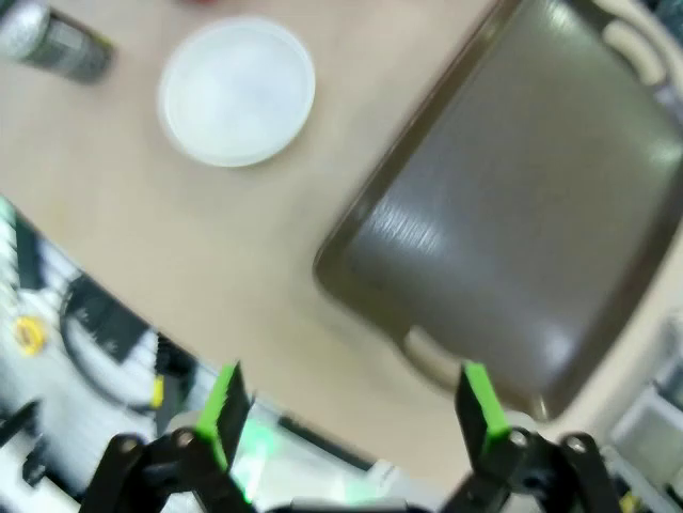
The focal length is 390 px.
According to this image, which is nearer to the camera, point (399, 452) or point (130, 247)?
point (130, 247)

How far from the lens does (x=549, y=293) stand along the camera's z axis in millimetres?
316

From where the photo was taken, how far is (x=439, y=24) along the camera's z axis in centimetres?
27.7

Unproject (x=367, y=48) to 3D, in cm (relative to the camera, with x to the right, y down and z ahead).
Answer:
(2.1, -17.6, 28.3)

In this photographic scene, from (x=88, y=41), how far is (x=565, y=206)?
43.6 cm

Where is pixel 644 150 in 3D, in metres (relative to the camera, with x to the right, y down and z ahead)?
(0.302, -0.114, 0.291)

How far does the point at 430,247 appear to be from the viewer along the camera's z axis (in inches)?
12.19

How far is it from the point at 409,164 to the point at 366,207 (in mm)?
49

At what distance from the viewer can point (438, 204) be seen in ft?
0.993

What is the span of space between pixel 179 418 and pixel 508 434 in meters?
0.481

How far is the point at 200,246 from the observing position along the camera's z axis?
312mm

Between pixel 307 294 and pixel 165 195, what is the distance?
0.149 metres

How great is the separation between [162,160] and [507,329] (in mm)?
337

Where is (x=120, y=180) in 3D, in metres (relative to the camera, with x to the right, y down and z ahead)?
(-0.199, -0.076, 0.302)

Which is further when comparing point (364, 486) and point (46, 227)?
point (364, 486)

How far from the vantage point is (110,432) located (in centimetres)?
51.2

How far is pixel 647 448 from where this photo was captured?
1131mm

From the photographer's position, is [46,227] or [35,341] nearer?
[46,227]

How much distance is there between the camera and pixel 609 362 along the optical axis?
1.105 feet

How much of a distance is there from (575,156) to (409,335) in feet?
0.720

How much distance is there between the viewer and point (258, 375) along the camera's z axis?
13.13 inches
